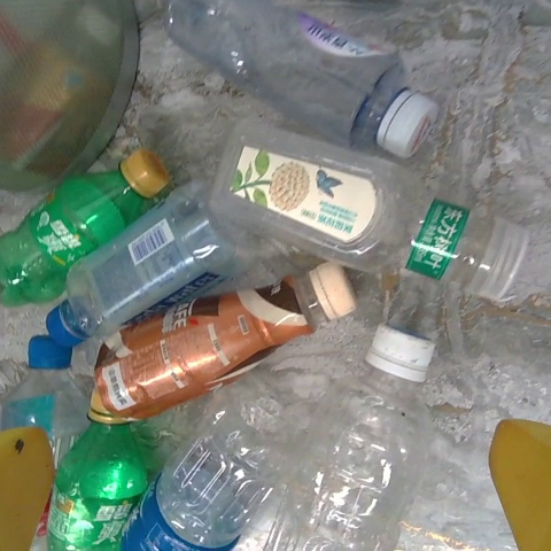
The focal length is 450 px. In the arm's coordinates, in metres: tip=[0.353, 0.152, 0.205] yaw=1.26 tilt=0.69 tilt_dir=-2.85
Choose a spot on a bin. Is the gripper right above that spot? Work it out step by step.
Bin: pixel (1, 80)
Spot straight below the gripper: (392, 375)
Error right in the image ≈ -0.205 m
Error up in the image ≈ 0.171 m
Image right, in the arm's axes = (cos(yaw), sin(yaw)) = (cos(1.26), sin(1.26)) = (0.306, 0.952)
Image up, in the arm's axes = (-sin(yaw), cos(yaw)) = (-0.952, 0.306)
Move = error right × image right + error up × image up = -0.205 × (0.306, 0.952) + 0.171 × (-0.952, 0.306) = (-0.226, -0.143) m
New position = tip + move = (0.353, 0.152) + (-0.226, -0.143) = (0.127, 0.009) m
Distance to move = √((-0.226)² + (-0.143)²) = 0.267 m
Lined up (within 0.02 m)? 0.267 ≥ 0.02, so no
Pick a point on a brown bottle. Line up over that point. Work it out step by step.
Brown bottle: pixel (202, 344)
Spot straight below the gripper: (392, 375)
Error right in the image ≈ -0.103 m
Error up in the image ≈ 0.015 m
Image right, in the arm's axes = (cos(yaw), sin(yaw)) = (cos(1.26), sin(1.26)) = (0.306, 0.952)
Image up, in the arm's axes = (-sin(yaw), cos(yaw)) = (-0.952, 0.306)
Move = error right × image right + error up × image up = -0.103 × (0.306, 0.952) + 0.015 × (-0.952, 0.306) = (-0.046, -0.093) m
New position = tip + move = (0.353, 0.152) + (-0.046, -0.093) = (0.307, 0.059) m
Distance to move = √((-0.046)² + (-0.093)²) = 0.104 m
Already lined up (within 0.02 m)? 0.104 ≥ 0.02, so no
